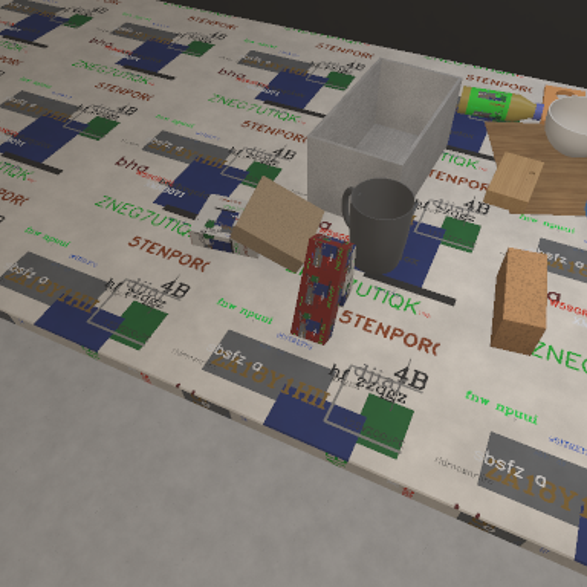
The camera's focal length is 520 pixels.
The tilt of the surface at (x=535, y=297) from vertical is 90°.
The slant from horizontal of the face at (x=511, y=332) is 90°.
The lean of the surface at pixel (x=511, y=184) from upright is 90°.
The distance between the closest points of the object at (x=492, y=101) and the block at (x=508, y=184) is 12.3 centimeters.
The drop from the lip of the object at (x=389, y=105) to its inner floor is 12.5 centimeters.
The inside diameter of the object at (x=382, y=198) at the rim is 8.3 centimeters.
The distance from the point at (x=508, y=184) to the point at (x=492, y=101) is 22.4 centimeters.
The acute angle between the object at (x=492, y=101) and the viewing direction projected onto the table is 69°.
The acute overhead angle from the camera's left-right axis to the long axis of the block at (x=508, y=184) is 61°.
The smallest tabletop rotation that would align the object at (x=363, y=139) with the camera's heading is 31°.
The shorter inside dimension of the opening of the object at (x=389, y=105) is 13.7 centimeters.
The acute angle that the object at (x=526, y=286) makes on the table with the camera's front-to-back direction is 20°.
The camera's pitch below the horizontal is 51°.
